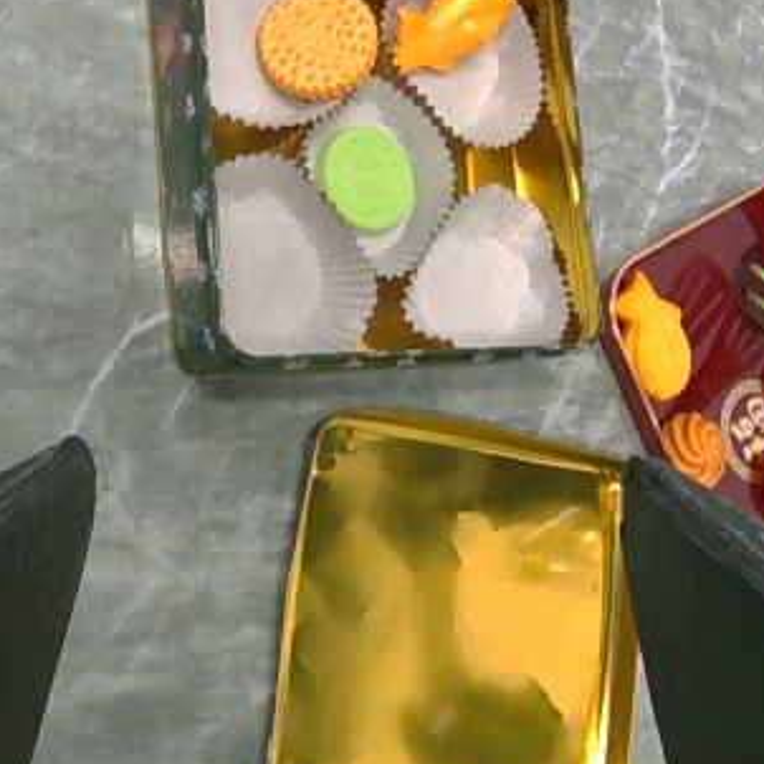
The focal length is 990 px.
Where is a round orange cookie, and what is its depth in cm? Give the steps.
Position in the image: (317, 41)
Edges: (256, 43), (378, 43)
Apparent span = 378 − 256 = 122 px
Actual span ≈ 4.9 cm
Distance from the camera = focal length × actual span / apparent span = 990 × 4.9 / 122 = 39.8 cm
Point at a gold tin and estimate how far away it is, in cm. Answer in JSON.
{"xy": [175, 223], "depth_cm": 36.5}
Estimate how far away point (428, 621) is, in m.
0.418
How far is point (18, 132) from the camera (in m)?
0.357
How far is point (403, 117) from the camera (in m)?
0.419
